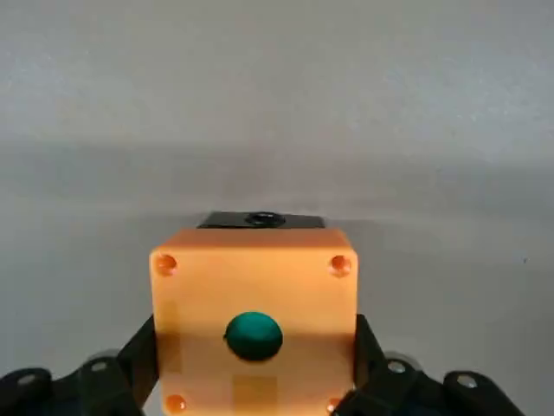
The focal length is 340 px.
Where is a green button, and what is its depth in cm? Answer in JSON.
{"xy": [252, 335], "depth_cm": 13.0}
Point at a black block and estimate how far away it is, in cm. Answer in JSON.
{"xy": [260, 220], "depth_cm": 18.8}
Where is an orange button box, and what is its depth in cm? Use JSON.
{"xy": [254, 286], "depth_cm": 12.7}
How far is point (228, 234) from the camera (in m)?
0.151
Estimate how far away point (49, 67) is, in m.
0.185
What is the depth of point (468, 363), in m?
0.220
